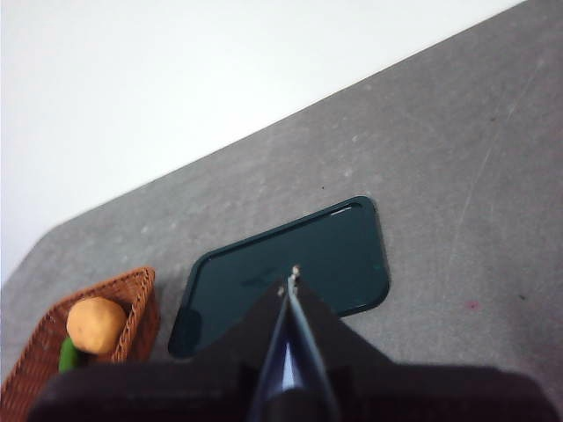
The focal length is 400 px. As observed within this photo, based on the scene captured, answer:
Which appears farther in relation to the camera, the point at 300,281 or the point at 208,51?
the point at 208,51

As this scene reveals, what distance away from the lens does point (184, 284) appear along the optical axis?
559 millimetres

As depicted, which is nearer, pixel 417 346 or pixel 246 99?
pixel 417 346

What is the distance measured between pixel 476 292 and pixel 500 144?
199 millimetres

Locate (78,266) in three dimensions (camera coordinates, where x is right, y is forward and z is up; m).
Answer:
(-0.412, 0.784, -0.112)

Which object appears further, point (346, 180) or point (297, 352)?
point (346, 180)

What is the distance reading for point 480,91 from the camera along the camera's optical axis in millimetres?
540

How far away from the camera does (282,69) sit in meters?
0.760

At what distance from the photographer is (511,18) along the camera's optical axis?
64.3cm

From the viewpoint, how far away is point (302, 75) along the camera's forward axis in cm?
76.5

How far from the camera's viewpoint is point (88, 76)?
794 millimetres

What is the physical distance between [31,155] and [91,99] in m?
0.229

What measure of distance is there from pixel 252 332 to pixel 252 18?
0.720 metres

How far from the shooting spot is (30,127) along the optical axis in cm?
87.3

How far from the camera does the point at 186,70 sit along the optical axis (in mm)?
773

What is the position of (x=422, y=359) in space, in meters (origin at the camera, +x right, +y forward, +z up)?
(0.108, 0.322, -0.121)

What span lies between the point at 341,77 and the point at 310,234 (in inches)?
15.80

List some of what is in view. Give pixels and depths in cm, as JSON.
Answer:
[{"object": "dark tray", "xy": [334, 255], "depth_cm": 44.5}]
